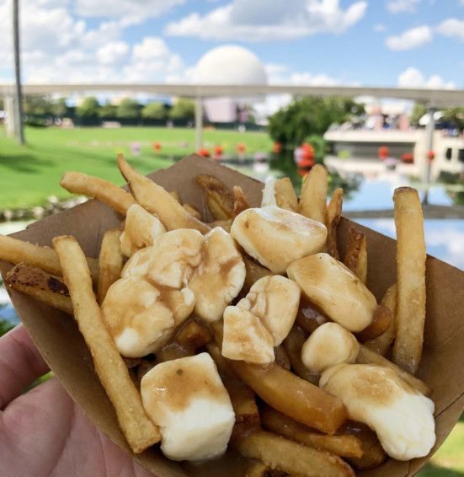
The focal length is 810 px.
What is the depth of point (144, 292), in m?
0.27
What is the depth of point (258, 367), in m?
0.27
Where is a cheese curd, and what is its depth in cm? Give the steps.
Position in the image: (385, 407)
Edge pixels: (333, 367), (433, 445)
Size in pixels = sqrt((433 - 333)**2 + (445 - 367)**2) = 127 px
Real size ~ 4.2 cm
Distance from the camera = focal length * real size / size in pixels = 810 * 4.2 / 127 = 26.8 cm
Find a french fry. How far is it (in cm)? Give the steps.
Position in the image: (104, 348)
Edge pixels: (60, 237), (144, 449)
Size in pixels = sqrt((144 - 60)**2 + (449 - 237)**2) = 228 px
Real size ~ 7.7 cm
Distance from the camera = focal length * real size / size in pixels = 810 * 7.7 / 228 = 27.4 cm
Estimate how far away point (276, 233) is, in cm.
27.5
